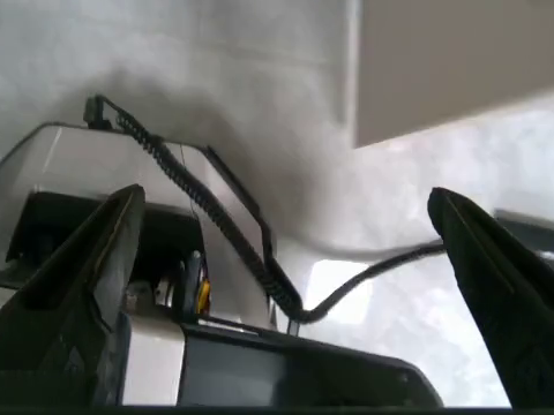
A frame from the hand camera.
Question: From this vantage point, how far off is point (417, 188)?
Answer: Roughly 74.2 centimeters from the viewpoint.

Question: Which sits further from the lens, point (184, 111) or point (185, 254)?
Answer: Point (184, 111) is the more distant one.

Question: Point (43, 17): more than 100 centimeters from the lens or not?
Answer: no

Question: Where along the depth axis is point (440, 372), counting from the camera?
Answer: That's 78.8 centimeters.

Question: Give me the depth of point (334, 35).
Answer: Point (334, 35) sits about 71.5 centimeters away.

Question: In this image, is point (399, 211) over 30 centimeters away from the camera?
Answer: yes

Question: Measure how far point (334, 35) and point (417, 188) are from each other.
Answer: Approximately 33.3 centimeters.

